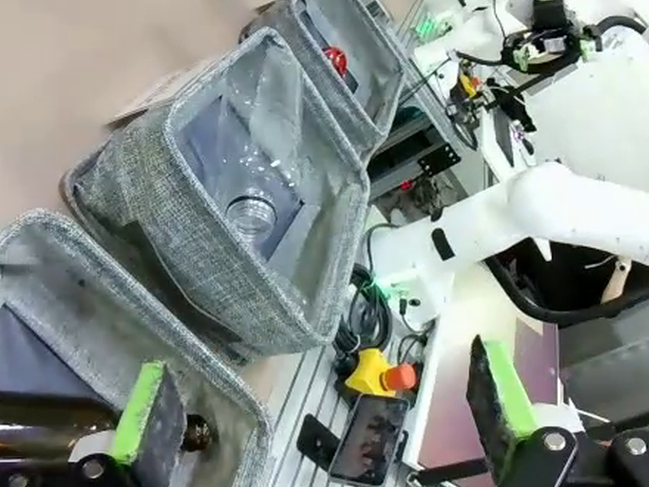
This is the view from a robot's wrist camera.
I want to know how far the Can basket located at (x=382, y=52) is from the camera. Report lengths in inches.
35.0 in.
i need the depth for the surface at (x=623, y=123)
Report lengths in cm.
301.7 cm.
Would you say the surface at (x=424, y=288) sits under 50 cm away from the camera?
No.
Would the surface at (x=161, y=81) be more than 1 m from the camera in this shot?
No.
